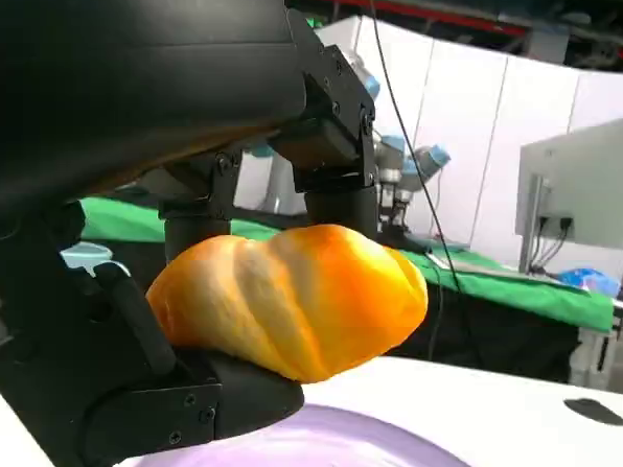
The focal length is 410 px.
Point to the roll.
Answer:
(291, 295)

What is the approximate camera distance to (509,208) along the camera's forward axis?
1960 mm

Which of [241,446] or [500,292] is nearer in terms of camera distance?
[241,446]

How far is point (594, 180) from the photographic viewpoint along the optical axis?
3.649ft

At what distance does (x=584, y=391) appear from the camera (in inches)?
19.87

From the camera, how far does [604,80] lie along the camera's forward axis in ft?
6.216

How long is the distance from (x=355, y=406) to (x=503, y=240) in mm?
1829

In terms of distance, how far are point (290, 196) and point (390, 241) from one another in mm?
659

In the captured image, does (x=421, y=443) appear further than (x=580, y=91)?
No

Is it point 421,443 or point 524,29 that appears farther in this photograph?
point 524,29

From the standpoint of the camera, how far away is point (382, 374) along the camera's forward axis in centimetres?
44.9

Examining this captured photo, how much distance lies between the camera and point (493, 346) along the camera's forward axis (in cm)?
76.2

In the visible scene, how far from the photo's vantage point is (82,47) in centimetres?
5.7

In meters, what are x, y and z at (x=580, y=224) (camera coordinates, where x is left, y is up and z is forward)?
(-0.760, 0.026, 1.149)

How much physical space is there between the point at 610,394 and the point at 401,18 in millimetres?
3279

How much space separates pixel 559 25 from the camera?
277.5 centimetres

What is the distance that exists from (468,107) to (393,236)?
103.3 cm

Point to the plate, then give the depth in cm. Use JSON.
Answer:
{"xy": [319, 452], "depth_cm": 26.1}

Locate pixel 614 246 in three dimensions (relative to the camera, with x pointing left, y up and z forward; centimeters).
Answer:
(-76.7, -3.2, 103.0)
